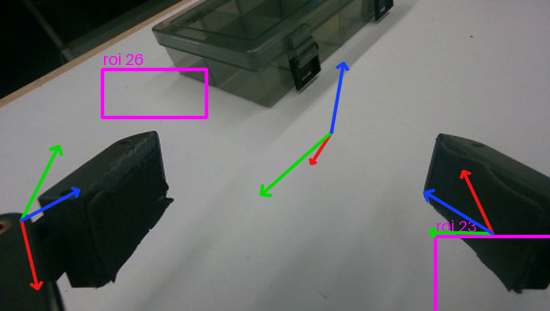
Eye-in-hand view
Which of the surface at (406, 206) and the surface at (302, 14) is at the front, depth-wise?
The surface at (406, 206).
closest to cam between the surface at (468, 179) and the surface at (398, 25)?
The surface at (468, 179).
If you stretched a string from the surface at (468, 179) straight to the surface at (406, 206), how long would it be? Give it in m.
0.062m.
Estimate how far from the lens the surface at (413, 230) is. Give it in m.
0.126m.
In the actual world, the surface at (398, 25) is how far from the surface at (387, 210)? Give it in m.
0.193m.
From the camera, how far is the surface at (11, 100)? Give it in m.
0.383m.
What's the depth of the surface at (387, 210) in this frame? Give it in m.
0.135m.
